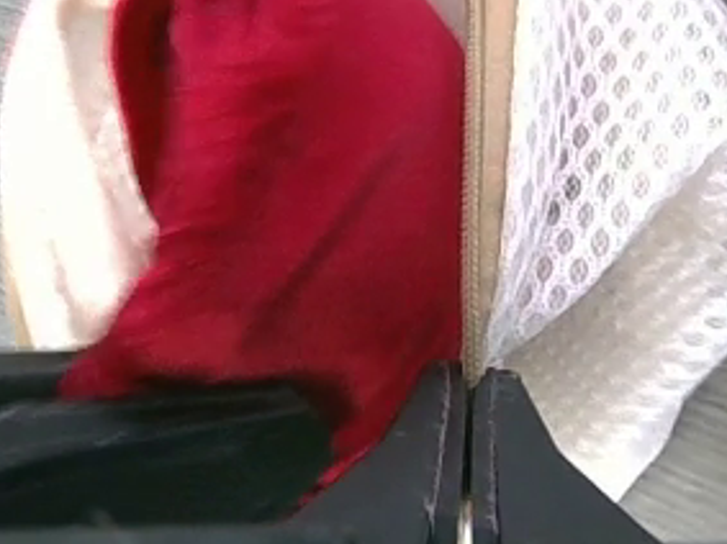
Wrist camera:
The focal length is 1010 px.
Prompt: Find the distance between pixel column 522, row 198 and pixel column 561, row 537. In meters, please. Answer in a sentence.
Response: Taking depth into account, pixel column 522, row 198 and pixel column 561, row 537 are 0.068 m apart.

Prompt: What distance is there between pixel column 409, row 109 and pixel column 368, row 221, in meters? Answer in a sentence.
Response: From pixel column 409, row 109 to pixel column 368, row 221 it is 0.016 m.

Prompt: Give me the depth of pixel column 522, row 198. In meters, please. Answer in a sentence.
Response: The camera is separated from pixel column 522, row 198 by 0.142 m.

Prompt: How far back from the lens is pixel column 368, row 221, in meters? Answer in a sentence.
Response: The distance from the camera to pixel column 368, row 221 comes out to 0.129 m.

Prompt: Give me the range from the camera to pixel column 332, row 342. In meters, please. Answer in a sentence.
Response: In camera coordinates, pixel column 332, row 342 has a depth of 0.133 m.

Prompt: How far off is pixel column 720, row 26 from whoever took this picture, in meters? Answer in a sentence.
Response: From the lens, pixel column 720, row 26 is about 0.149 m away.

